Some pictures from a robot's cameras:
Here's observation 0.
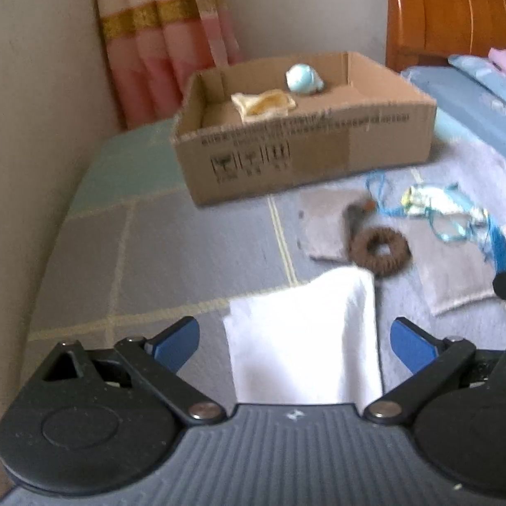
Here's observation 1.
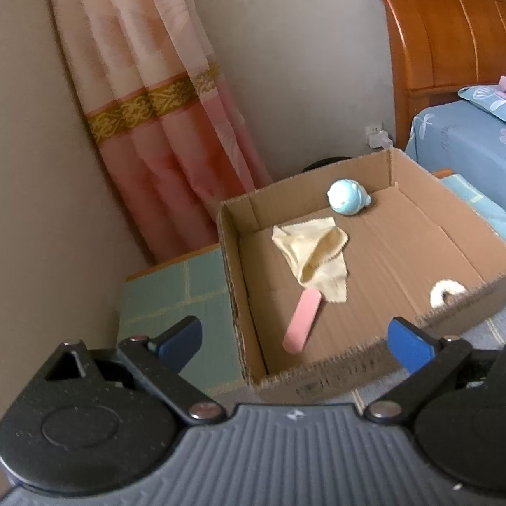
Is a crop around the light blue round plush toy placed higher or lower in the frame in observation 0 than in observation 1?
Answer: higher
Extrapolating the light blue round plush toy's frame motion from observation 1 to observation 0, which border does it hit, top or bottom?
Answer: top
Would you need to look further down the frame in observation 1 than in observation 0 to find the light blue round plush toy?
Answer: yes
